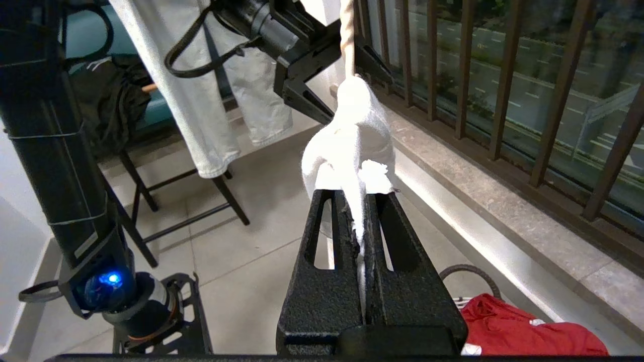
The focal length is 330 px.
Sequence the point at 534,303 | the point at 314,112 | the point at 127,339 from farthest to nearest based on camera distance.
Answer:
the point at 534,303, the point at 127,339, the point at 314,112

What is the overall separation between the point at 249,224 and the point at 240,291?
0.324 m

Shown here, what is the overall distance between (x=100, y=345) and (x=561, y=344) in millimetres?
1316

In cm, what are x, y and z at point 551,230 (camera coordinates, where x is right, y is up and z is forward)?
(51.5, -10.8, 73.3)

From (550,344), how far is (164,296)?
1.951 ft

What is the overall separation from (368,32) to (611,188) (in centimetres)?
94.7

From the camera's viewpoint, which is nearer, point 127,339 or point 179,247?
point 127,339

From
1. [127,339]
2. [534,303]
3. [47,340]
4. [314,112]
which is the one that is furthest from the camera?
[47,340]

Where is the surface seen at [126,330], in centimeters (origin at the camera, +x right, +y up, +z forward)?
(-30.4, -22.7, 49.7)

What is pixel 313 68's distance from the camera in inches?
15.07

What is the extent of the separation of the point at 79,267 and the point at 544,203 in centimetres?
89.2

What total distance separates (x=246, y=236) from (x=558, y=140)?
3.525ft

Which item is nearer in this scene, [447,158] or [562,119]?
[562,119]

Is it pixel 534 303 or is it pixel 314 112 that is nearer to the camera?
pixel 314 112

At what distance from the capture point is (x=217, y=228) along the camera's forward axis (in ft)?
4.575

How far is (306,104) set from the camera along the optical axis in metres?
0.350

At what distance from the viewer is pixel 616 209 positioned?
26.11 inches

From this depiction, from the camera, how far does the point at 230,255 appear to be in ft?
4.129

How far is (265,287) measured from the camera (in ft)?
3.619

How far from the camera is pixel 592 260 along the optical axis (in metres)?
0.659

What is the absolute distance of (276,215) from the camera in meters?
1.370

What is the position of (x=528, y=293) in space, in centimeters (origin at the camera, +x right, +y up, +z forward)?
(52.3, -28.4, 82.7)

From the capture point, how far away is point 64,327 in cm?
120.0
